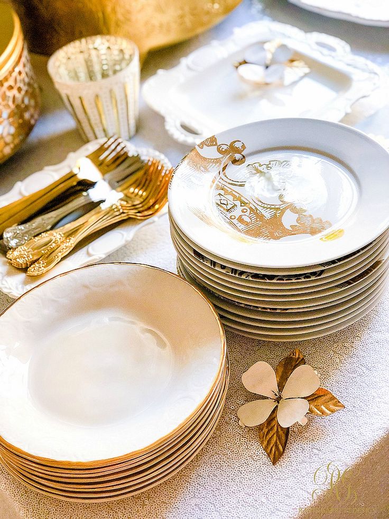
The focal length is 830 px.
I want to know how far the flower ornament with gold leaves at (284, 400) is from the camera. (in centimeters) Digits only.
63.6
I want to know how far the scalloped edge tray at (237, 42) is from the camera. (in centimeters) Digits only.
99.1
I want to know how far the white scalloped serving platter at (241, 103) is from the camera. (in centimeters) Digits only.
91.3
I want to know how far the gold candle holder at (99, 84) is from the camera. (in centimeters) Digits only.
86.2
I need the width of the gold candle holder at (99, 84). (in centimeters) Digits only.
8.8
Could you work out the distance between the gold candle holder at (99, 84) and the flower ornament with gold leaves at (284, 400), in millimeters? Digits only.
405
